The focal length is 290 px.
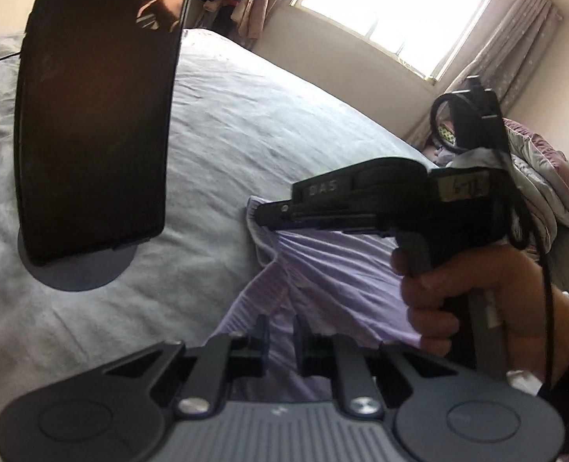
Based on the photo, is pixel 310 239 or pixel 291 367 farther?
pixel 310 239

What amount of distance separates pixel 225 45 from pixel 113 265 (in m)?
1.35

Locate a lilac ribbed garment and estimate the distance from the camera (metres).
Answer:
(334, 273), 0.234 metres

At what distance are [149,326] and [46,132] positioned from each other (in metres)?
0.11

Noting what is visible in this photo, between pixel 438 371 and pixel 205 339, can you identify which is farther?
pixel 205 339

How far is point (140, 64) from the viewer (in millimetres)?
106

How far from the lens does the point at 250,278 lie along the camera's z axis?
201 mm

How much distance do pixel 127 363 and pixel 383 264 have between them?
0.27 metres

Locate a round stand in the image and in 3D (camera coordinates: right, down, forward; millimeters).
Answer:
(82, 272), at (-120, 22, 142)

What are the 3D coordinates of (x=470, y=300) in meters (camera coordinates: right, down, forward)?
(0.108, 0.038, 0.142)

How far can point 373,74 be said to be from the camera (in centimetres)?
215.4

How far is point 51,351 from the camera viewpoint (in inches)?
3.90

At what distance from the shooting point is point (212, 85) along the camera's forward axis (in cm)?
53.3

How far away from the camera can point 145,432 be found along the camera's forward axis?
4.6 centimetres

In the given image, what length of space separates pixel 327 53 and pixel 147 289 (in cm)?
255.1

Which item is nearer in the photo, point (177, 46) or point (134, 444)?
point (134, 444)

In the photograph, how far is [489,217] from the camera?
0.14m

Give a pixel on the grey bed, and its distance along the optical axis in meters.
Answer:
[242, 124], 0.424 meters

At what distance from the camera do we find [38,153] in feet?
0.28

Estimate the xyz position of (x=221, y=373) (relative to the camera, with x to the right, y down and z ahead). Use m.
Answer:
(-0.017, 0.039, 0.073)
